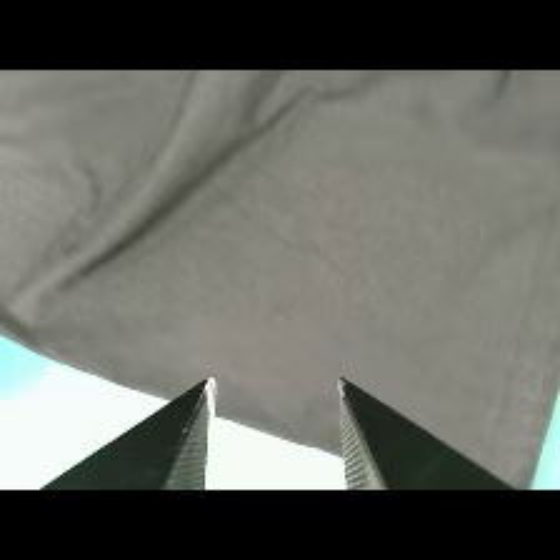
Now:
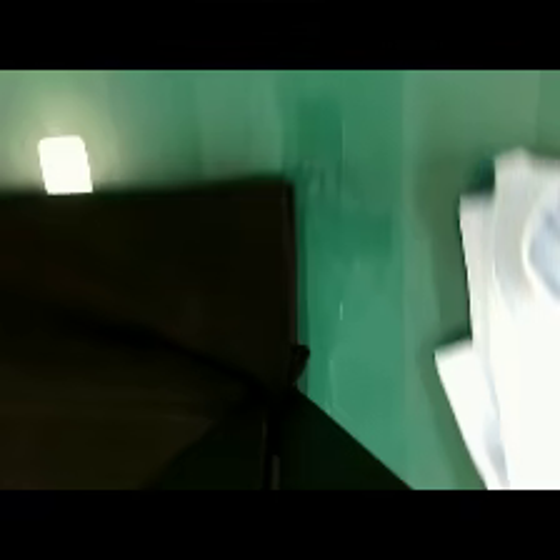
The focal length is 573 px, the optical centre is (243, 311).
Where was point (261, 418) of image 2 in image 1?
on the gripper
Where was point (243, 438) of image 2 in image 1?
on the gripper
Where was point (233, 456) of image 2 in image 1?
on the gripper
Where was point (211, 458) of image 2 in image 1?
on the gripper
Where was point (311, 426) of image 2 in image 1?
on the gripper
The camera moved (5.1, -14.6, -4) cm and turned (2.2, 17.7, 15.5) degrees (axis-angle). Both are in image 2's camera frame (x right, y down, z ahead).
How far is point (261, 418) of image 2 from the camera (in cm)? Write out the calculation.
Same point in image 1: it moves with the camera, so can't triangulate
Depth by eye ≈ 13.7 cm
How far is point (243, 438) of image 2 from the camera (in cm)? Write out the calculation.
Same point in image 1: it moves with the camera, so can't triangulate
Depth by eye ≈ 12.5 cm
